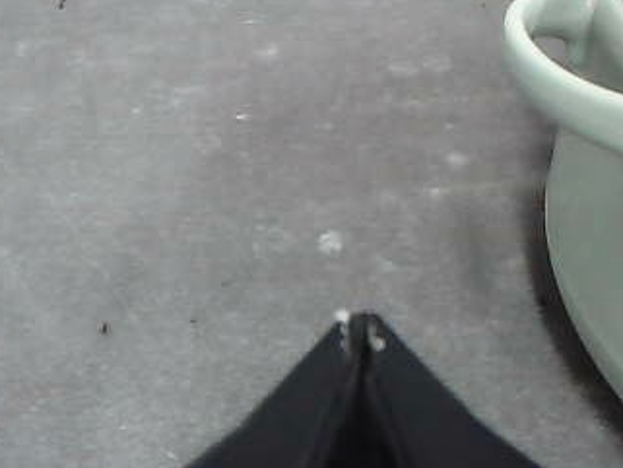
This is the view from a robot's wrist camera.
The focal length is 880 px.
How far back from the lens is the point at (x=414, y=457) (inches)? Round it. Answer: It's 4 inches away.
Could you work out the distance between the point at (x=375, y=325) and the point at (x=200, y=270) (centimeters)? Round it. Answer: Straight line: 20 centimeters.
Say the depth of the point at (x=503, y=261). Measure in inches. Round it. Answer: The depth is 13 inches.
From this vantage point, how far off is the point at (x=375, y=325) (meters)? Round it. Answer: Roughly 0.13 meters from the viewpoint.
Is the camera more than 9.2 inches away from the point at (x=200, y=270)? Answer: yes
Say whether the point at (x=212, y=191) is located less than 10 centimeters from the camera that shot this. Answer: no
